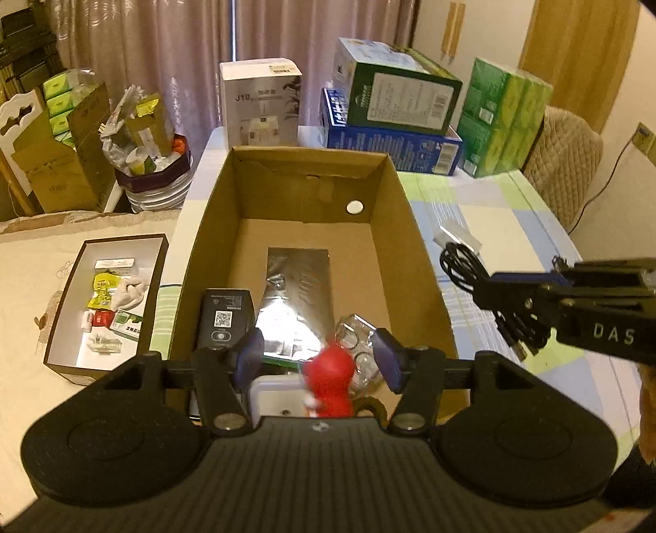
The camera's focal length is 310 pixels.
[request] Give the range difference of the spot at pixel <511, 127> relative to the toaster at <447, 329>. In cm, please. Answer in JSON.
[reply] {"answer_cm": null}
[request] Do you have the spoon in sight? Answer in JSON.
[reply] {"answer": false}
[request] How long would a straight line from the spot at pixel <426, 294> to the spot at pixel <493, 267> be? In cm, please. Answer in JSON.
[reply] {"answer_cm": 26.3}
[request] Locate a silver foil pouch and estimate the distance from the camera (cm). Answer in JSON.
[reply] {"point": [297, 287], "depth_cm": 33.3}
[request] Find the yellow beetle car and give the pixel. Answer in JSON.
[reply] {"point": null}
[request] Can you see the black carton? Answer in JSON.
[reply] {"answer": true}
